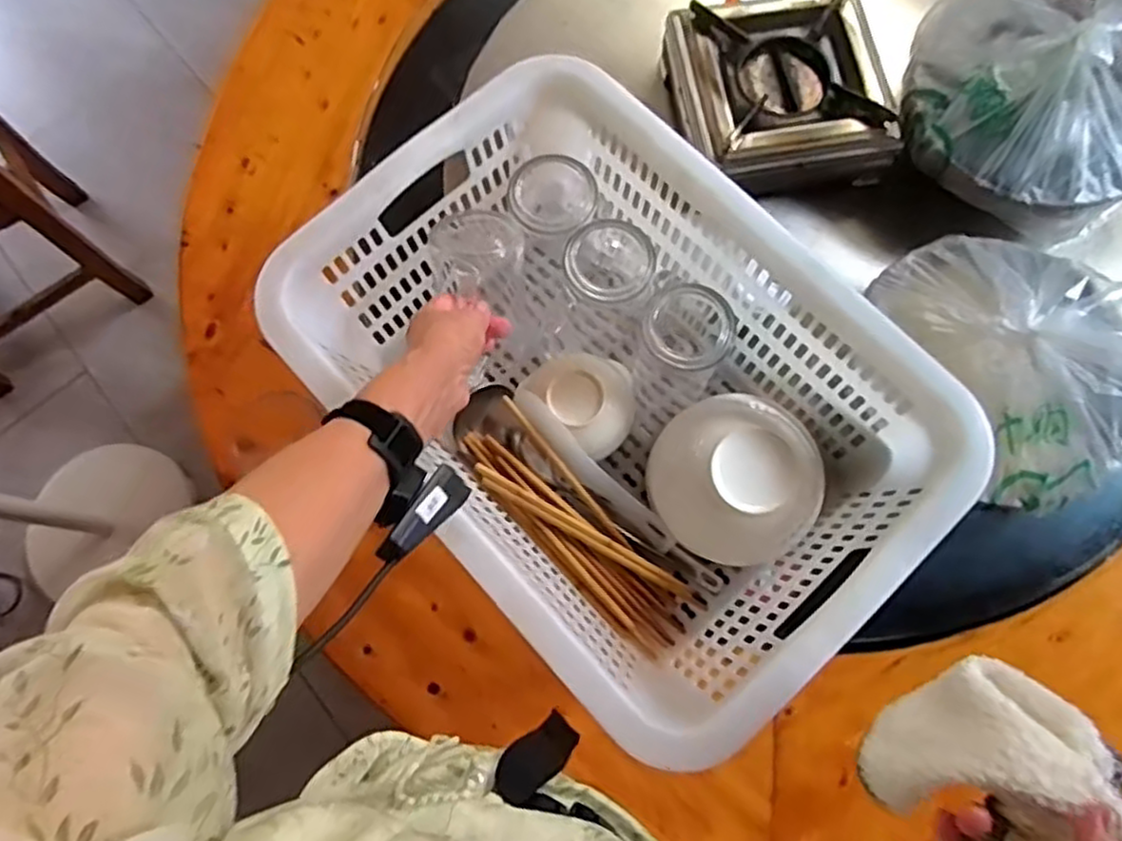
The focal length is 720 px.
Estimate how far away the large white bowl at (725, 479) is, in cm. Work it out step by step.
Edges: (645, 479), (825, 479)
True span ≈ 16.0 cm
Apparent span = 825 − 645 = 180 px
Distance from the camera = focal length × true span ÷ apparent span = 720 × 16.0 ÷ 180 = 64.0 cm
